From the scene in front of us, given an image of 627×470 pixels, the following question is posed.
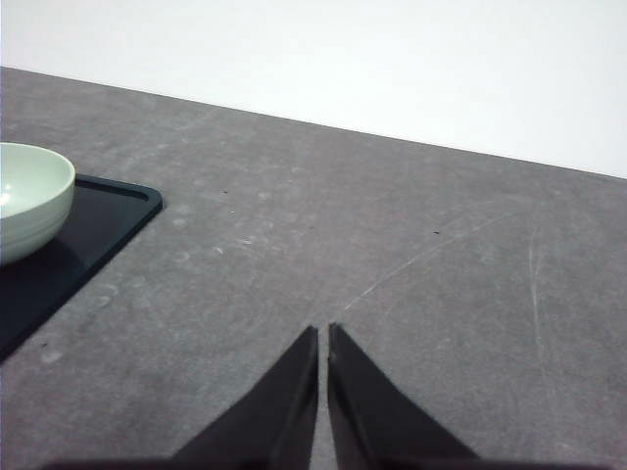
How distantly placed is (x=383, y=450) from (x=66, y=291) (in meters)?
0.296

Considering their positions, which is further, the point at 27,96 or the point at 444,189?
the point at 27,96

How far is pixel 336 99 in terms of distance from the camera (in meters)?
0.699

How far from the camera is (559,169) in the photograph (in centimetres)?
68.7

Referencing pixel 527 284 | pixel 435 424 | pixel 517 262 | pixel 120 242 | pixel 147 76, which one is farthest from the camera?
pixel 147 76

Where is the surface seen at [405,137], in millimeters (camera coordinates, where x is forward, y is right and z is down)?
(713, 134, -155)

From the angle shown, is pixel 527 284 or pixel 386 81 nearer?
pixel 527 284

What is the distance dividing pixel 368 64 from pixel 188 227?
1.354ft

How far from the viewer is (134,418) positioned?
0.772 feet

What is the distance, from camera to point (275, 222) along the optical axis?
42.9 cm

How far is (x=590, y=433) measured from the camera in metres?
0.267

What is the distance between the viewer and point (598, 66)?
62.4 centimetres

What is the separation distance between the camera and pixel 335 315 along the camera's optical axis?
32.6cm

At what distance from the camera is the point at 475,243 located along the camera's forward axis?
449 millimetres

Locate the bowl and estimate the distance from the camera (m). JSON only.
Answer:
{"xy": [29, 196], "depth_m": 0.353}

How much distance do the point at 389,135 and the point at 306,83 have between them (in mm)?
155

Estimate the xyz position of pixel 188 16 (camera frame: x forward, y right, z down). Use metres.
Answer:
(0.672, -0.201, -0.329)

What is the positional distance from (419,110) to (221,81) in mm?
317
